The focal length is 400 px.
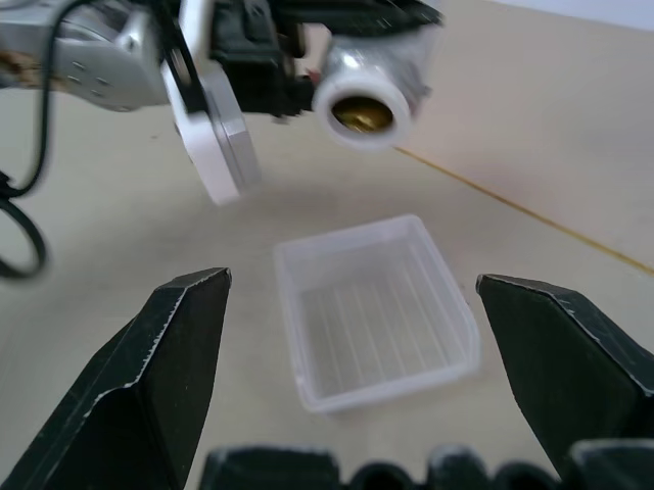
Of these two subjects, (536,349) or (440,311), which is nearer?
(536,349)

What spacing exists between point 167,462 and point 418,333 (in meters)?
0.219

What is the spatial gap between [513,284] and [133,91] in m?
0.219

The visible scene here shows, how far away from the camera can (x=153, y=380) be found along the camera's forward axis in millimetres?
61

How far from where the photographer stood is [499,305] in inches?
3.67

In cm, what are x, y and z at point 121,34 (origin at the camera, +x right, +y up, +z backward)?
(-10.2, 10.7, -20.1)

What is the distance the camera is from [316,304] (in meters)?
0.286

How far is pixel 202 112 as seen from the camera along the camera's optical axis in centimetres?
16.0

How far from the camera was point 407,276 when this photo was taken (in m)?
0.294

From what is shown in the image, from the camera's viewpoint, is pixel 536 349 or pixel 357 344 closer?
pixel 536 349

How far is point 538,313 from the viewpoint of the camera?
0.255ft

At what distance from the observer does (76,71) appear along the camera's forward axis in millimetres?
216

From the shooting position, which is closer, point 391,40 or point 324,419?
point 391,40

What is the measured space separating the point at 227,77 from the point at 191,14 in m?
0.032

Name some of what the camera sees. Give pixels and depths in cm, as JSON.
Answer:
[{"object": "jar", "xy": [364, 89], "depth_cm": 16.9}, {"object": "box", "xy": [376, 311], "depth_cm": 27.9}]

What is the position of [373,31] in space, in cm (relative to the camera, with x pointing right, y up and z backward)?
(2.4, 9.8, -18.4)

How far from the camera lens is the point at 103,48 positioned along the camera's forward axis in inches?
7.94

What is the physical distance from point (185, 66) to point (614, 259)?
30.6 centimetres
